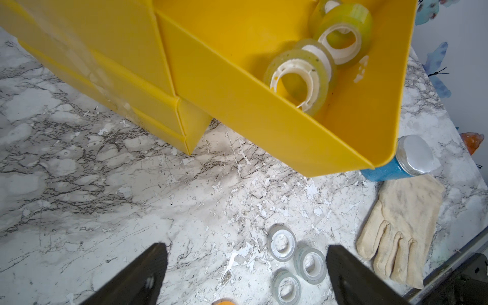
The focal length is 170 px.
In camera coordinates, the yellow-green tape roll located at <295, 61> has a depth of 12.4 centimeters.
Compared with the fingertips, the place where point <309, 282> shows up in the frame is lower.
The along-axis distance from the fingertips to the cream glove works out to 15.7 centimeters.
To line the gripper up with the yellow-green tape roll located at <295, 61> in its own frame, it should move 3.6 centimeters right and 8.9 centimeters up.
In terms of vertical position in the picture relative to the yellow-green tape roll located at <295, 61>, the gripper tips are further down.
